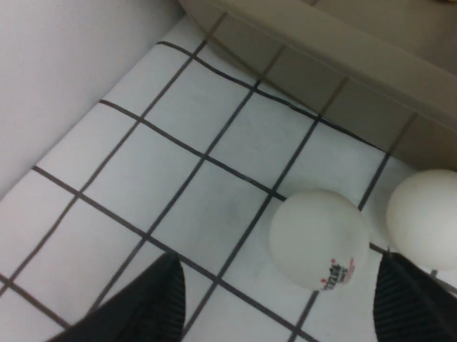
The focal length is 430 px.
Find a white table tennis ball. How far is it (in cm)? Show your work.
Pixel: (318, 236)
Edges: (269, 239), (369, 239)
Apparent size = 369 − 269 = 100 px
Actual size ≈ 3.9 cm
Distance = focal length × actual size ÷ apparent size = 430 × 3.9 ÷ 100 = 16.8 cm
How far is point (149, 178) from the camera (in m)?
0.212
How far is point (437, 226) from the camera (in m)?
0.164
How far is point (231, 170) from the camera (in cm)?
21.2
